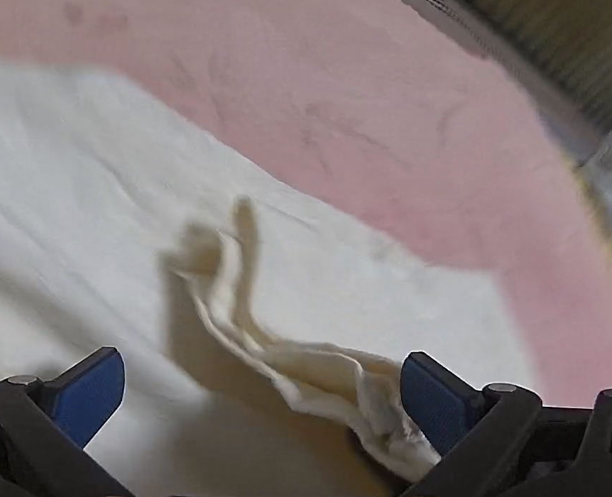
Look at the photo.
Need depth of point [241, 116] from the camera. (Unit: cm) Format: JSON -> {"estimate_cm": 32.7}
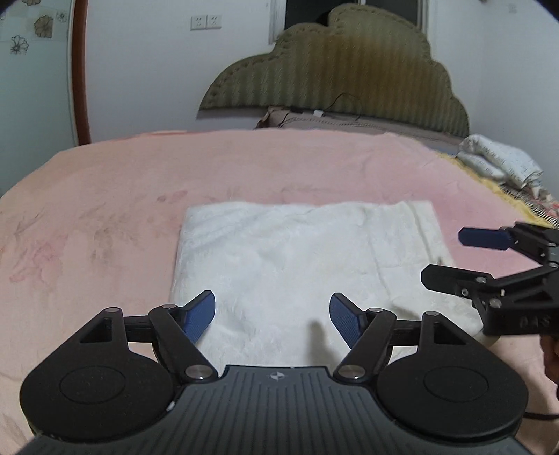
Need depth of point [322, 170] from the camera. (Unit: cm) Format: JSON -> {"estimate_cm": 46.1}
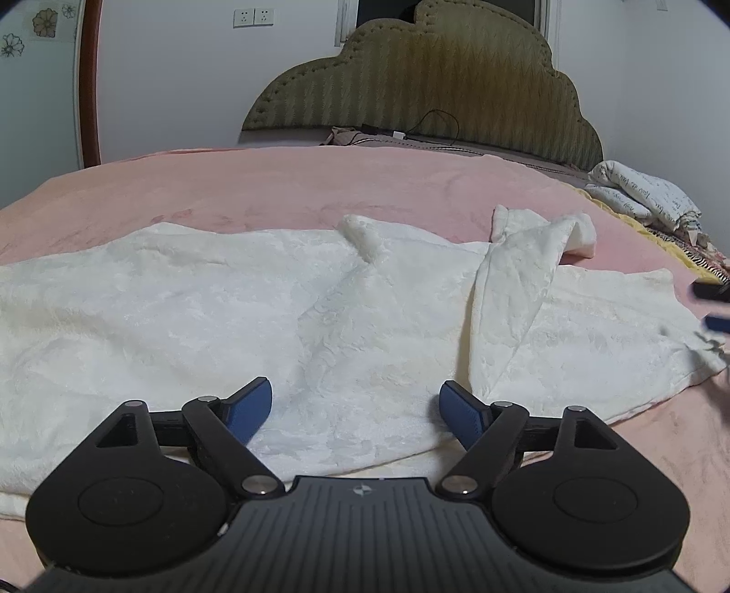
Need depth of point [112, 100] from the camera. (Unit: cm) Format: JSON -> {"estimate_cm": 100.1}
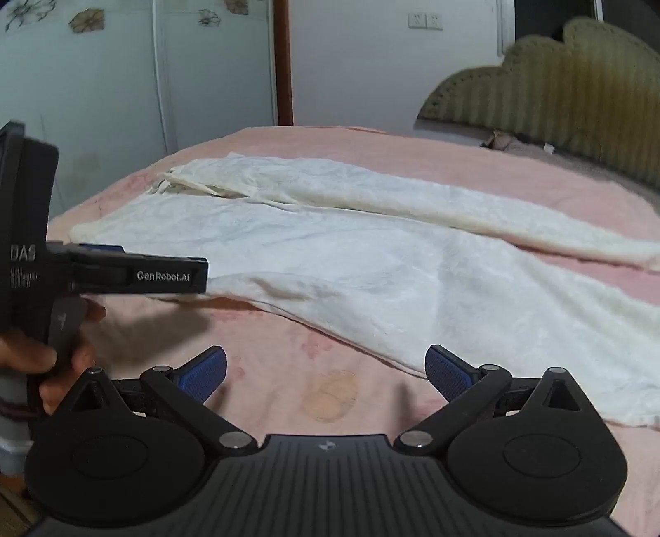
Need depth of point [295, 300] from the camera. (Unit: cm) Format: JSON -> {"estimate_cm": 21.1}
